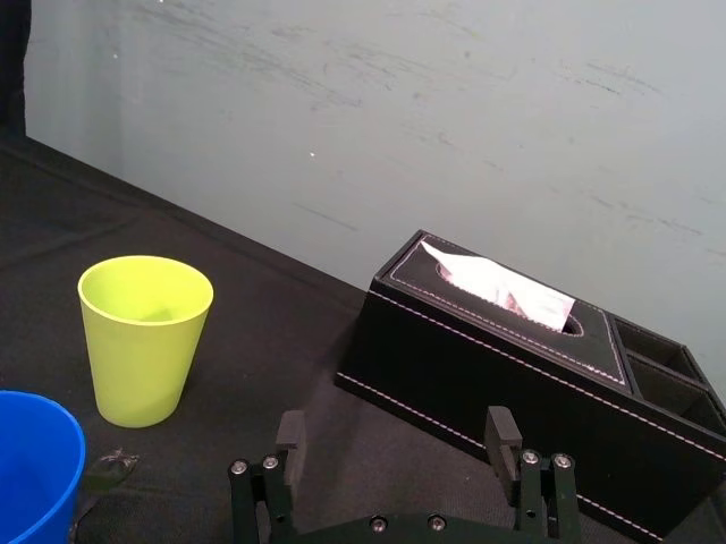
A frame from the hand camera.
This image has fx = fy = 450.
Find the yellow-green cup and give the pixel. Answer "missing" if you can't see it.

[145, 338]

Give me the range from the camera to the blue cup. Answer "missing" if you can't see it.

The camera sees the blue cup at a depth of 16.6 cm.

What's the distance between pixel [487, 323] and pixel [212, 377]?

Measured in 3D, the distance from pixel [487, 323] to pixel [212, 377] is 18.6 cm.

